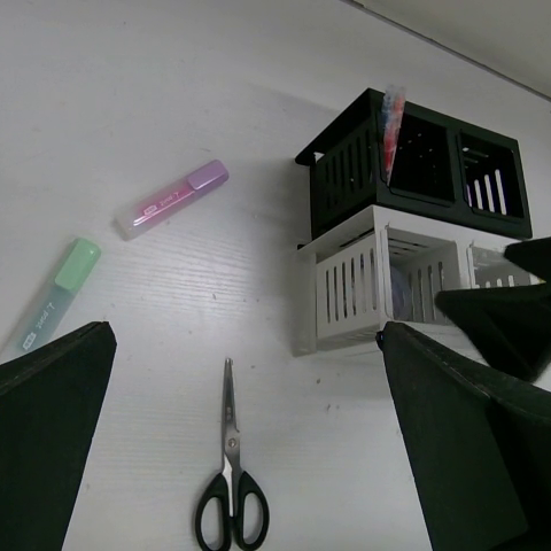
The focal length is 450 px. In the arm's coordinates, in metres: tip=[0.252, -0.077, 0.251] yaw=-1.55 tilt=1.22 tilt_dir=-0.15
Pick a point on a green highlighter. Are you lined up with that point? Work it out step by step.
Green highlighter: at (38, 324)
Spot straight below the gripper: (131, 382)
Gap right in the image ≈ -0.073 m
Gap up in the image ≈ 0.040 m
Image right, in the arm's axes = (cos(yaw), sin(yaw)) = (cos(-1.55), sin(-1.55)) = (0.021, -1.000)
Image up, in the arm's axes = (-sin(yaw), cos(yaw)) = (1.000, 0.021)
Move = gap right × image right + gap up × image up = -0.073 × (0.021, -1.000) + 0.040 × (1.000, 0.021) = (0.038, 0.074) m
New position = tip + move = (0.252, -0.077) + (0.038, 0.074) = (0.290, -0.003) m
Length of the move = √(0.038² + 0.074²) = 0.083 m
Lined up (within 0.02 m)? 0.083 ≥ 0.02, so no
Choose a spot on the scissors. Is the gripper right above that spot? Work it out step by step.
Scissors: at (232, 484)
Spot straight below the gripper: (131, 382)
Gap right in the image ≈ 0.087 m
Gap up in the image ≈ -0.083 m
Image right, in the arm's axes = (cos(yaw), sin(yaw)) = (cos(-1.55), sin(-1.55)) = (0.021, -1.000)
Image up, in the arm's axes = (-sin(yaw), cos(yaw)) = (1.000, 0.021)
Move = gap right × image right + gap up × image up = 0.087 × (0.021, -1.000) + (-0.083) × (1.000, 0.021) = (-0.081, -0.089) m
New position = tip + move = (0.252, -0.077) + (-0.081, -0.089) = (0.171, -0.166) m
Length of the move = √((-0.081)² + (-0.089)²) = 0.120 m
Lined up (within 0.02 m)? 0.120 ≥ 0.02, so no
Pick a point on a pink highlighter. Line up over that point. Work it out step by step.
Pink highlighter: at (140, 217)
Spot straight below the gripper: (131, 382)
Gap right in the image ≈ -0.005 m
Gap up in the image ≈ 0.138 m
Image right, in the arm's axes = (cos(yaw), sin(yaw)) = (cos(-1.55), sin(-1.55)) = (0.021, -1.000)
Image up, in the arm's axes = (-sin(yaw), cos(yaw)) = (1.000, 0.021)
Move = gap right × image right + gap up × image up = -0.005 × (0.021, -1.000) + 0.138 × (1.000, 0.021) = (0.138, 0.008) m
New position = tip + move = (0.252, -0.077) + (0.138, 0.008) = (0.390, -0.069) m
Length of the move = √(0.138² + 0.008²) = 0.138 m
Lined up before moving (within 0.02 m)? 0.138 ≥ 0.02, so no
